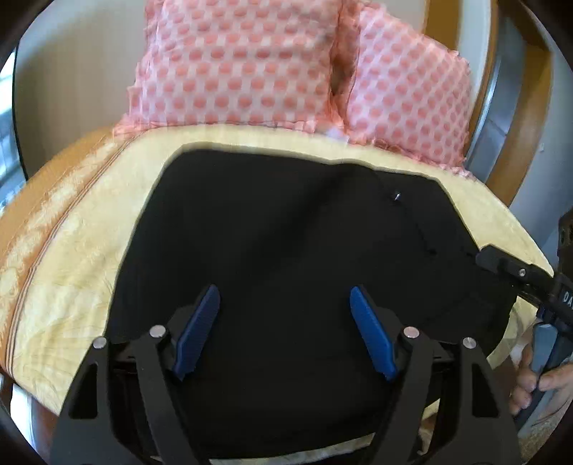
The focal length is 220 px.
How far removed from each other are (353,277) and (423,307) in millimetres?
55

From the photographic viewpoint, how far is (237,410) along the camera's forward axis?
0.226 feet

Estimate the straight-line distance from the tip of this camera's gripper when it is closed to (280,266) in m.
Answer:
0.02

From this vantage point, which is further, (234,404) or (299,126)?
(299,126)

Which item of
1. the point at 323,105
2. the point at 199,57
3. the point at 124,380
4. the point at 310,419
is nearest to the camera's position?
the point at 124,380

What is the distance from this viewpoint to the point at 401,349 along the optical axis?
0.205 feet

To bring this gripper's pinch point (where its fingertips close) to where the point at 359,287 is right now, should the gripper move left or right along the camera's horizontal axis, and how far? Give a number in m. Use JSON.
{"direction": "right", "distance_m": 0.039}

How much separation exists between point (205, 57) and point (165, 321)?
0.45 meters

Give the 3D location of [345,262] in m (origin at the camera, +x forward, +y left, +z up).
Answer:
(0.136, -0.038, -0.018)

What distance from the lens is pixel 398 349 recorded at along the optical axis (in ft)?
0.21

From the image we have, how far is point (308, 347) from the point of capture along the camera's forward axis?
3.86 inches

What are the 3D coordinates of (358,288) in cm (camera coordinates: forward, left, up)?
(10.8, -3.8, -2.8)

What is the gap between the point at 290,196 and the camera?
0.16 meters

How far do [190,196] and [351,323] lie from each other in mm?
139

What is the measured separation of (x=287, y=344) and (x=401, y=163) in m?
0.43

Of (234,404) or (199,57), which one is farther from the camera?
(199,57)

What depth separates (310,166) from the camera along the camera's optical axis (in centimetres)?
19.4

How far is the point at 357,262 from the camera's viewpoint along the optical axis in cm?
13.7

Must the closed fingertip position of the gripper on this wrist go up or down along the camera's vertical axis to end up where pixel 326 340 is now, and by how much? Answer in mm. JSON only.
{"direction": "down", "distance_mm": 19}

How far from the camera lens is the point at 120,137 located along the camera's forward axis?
0.33m

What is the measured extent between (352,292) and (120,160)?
1.177 ft

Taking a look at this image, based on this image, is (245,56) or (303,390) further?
(245,56)

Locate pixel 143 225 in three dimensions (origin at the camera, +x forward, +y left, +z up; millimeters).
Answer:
(131, 100, 6)

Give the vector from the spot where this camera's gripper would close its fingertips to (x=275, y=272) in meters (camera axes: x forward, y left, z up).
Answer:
(-0.006, 0.006, 0.013)

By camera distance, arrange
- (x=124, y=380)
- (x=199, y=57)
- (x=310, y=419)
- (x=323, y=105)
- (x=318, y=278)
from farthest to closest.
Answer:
1. (x=323, y=105)
2. (x=199, y=57)
3. (x=318, y=278)
4. (x=310, y=419)
5. (x=124, y=380)

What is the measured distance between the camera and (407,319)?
0.372 feet

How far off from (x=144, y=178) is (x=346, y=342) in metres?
0.27
